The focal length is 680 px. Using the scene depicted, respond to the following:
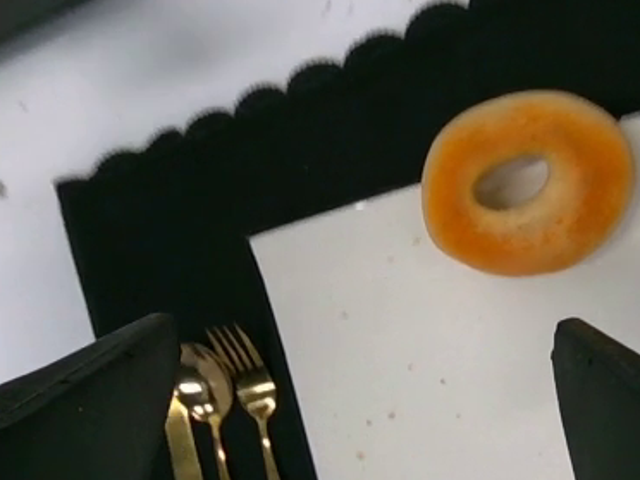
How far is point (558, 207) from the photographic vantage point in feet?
0.943

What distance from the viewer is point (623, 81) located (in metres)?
0.322

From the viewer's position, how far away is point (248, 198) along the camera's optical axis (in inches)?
15.55

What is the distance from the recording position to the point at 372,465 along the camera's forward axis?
354 mm

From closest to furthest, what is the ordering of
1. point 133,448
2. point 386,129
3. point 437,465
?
1. point 133,448
2. point 437,465
3. point 386,129

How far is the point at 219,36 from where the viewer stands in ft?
1.355

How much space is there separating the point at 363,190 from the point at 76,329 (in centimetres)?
20.8

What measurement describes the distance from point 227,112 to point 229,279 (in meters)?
0.099

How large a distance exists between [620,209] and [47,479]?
0.258 meters

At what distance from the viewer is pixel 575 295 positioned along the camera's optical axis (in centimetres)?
32.1

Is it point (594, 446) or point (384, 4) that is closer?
point (594, 446)

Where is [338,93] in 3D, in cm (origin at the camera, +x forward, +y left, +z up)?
(37.9, -1.1, 8.2)

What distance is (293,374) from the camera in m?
0.367

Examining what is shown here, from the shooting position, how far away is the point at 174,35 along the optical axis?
0.424 m

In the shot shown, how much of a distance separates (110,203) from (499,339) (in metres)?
0.249

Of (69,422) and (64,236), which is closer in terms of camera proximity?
(69,422)

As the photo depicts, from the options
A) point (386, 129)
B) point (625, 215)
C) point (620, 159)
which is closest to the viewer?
point (620, 159)

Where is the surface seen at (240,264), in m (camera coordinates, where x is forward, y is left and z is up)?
(0.394, 0.045, -0.014)

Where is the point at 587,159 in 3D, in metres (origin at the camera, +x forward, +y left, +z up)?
(0.282, -0.115, 0.035)

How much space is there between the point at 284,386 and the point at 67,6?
0.915 feet

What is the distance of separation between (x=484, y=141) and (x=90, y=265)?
0.261 m

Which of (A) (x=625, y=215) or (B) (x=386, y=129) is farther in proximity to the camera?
(B) (x=386, y=129)

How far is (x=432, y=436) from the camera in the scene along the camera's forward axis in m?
0.344
